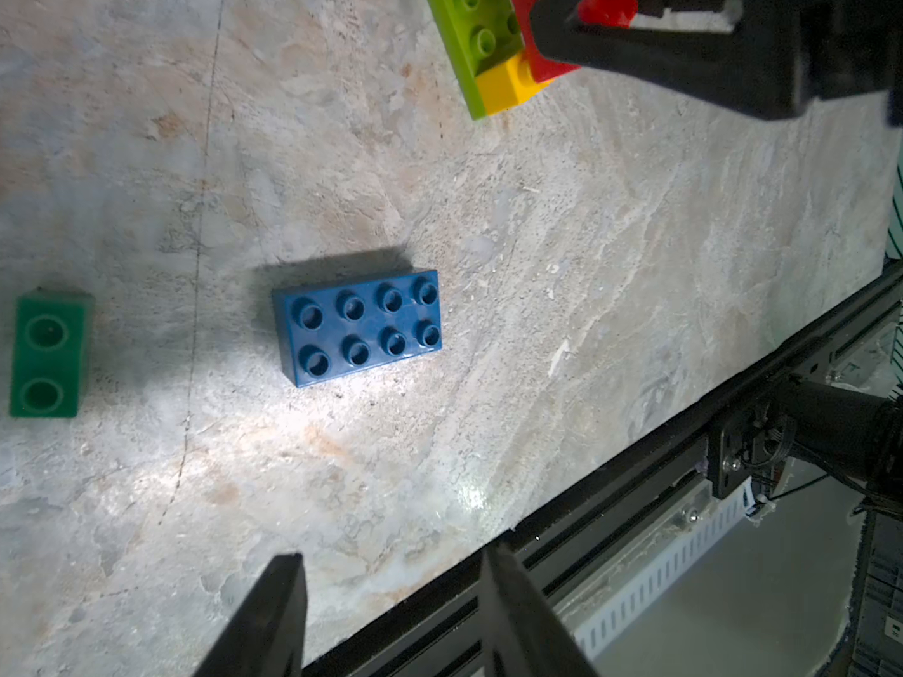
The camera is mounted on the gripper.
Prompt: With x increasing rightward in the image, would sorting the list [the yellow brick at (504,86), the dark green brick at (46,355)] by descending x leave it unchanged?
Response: yes

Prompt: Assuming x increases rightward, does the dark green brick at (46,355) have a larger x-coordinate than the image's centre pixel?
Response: no

